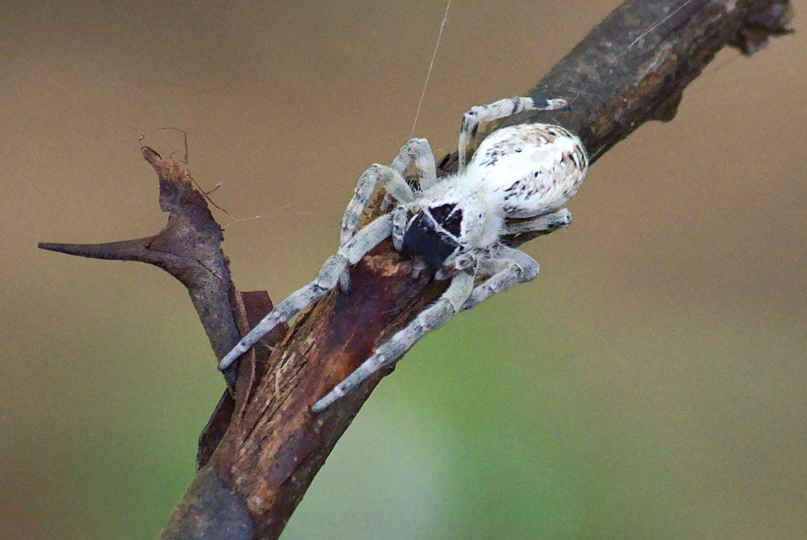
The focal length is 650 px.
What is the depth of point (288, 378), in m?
0.038
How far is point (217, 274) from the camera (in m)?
0.039
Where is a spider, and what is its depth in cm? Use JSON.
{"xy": [451, 223], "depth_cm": 4.6}
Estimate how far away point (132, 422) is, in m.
0.052
